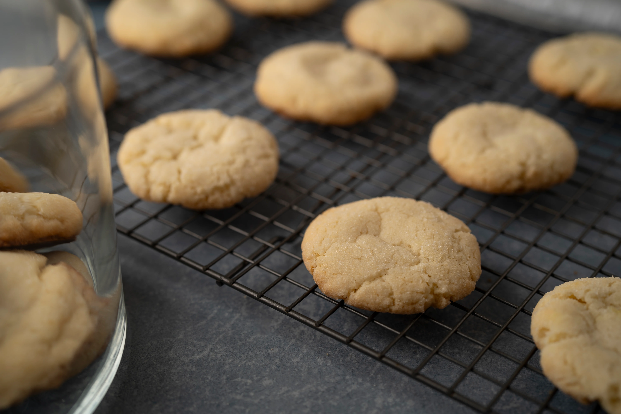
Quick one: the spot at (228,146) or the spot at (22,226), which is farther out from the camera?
The spot at (228,146)
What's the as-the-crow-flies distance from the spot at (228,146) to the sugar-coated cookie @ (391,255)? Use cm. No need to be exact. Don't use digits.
Nine centimetres
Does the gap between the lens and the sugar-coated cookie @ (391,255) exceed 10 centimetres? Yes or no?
Yes
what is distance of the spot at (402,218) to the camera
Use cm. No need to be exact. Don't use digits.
Thirty-two centimetres
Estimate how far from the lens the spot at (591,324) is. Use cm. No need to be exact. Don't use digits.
Twenty-eight centimetres
